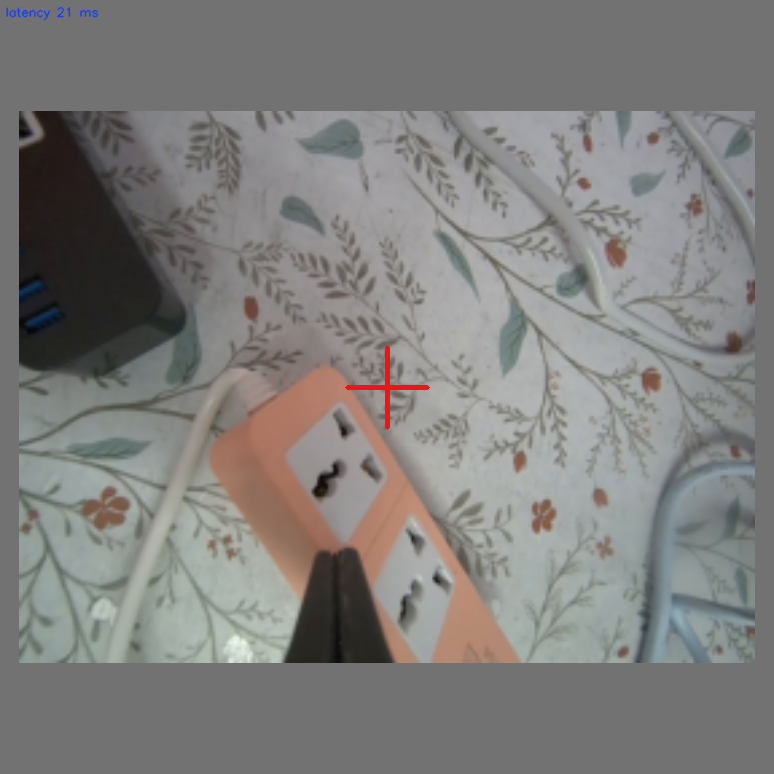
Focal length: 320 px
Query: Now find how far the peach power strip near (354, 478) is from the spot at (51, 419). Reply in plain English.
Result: In the real scene, the spot at (51, 419) and the peach power strip near (354, 478) are separated by 11.8 centimeters, point to point.
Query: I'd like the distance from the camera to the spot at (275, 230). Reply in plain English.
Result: From the viewpoint of this photo, the spot at (275, 230) is 13.8 centimeters away.
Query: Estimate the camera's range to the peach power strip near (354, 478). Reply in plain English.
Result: Measured from the camera, the peach power strip near (354, 478) is 11.2 centimeters away.
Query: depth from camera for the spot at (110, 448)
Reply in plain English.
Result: Measured from the camera, the spot at (110, 448) is 11.4 centimeters away.
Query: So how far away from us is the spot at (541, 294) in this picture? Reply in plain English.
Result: The distance between the camera and the spot at (541, 294) comes out to 18.3 centimeters.
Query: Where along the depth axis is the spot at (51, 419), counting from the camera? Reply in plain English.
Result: The distance from the camera to the spot at (51, 419) is 10.8 centimeters.
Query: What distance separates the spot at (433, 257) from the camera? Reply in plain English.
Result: The distance between the lens and the spot at (433, 257) is 16.3 centimeters.
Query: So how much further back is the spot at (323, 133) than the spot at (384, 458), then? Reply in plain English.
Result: The additional distance from the camera to the spot at (323, 133), beyond the spot at (384, 458), is 2.3 centimeters.
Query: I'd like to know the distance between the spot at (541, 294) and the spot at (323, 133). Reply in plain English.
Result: The 3D distance between the spot at (541, 294) and the spot at (323, 133) comes to 13.2 centimeters.
